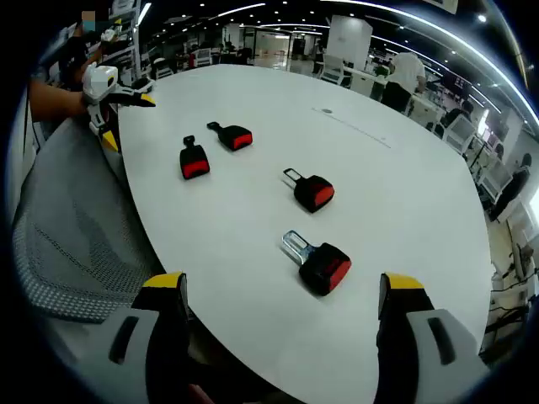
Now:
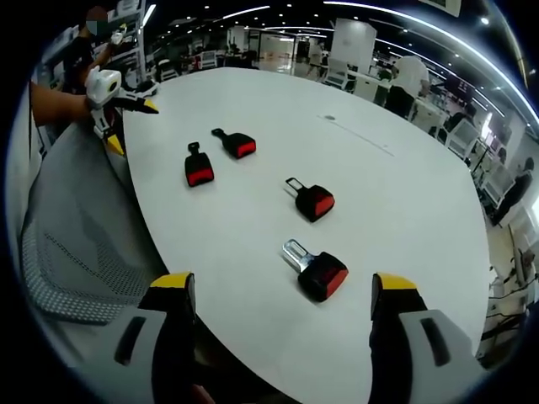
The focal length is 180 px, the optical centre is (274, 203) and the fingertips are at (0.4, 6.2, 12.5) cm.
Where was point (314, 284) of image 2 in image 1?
[316, 277]
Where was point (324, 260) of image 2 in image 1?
[326, 251]
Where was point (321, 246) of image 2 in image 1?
[322, 237]
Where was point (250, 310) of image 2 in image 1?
[248, 306]
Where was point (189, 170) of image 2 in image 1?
[185, 162]
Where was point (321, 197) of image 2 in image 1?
[320, 187]
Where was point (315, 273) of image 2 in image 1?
[317, 266]
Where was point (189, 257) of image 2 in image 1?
[184, 251]
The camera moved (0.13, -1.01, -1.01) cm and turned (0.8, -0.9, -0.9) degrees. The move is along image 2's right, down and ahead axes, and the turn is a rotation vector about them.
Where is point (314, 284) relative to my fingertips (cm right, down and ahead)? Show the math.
In image 1: (316, 277)
Lens distortion: small
Without the rotation = (316, 277) rotated by (-0.8, 0.9, 0.9) degrees = (318, 281)
Parallax in x = 318 - 314 = 4 px, too small to triangulate
Depth by eye ≈ 19.4 cm
Right of the camera ≈ 4.7 cm
Down from the camera ≈ 9.7 cm
From the fingertips = (right, down, depth) - fingertips = (4.7, 9.7, 19.4) - (0.4, 6.2, 12.5) = (4.3, 3.5, 6.9) cm
If I closed now, would that point be between the fingertips? no
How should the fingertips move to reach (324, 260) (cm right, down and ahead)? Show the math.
In image 1: (326, 251)
Lens distortion: small
Without the rotation = (326, 251) rotated by (-0.8, 0.9, 0.9) degrees = (328, 255)
Parallax in y = 255 - 260 = -5 px, too small to triangulate
Depth by eye ≈ 21.5 cm
Right of the camera ≈ 6.4 cm
Down from the camera ≈ 7.3 cm
From the fingertips = (right, down, depth) - fingertips = (6.4, 7.3, 21.5) - (0.4, 6.2, 12.5) = (6.0, 1.1, 9.0) cm
If I closed now, would that point be between the fingertips? no
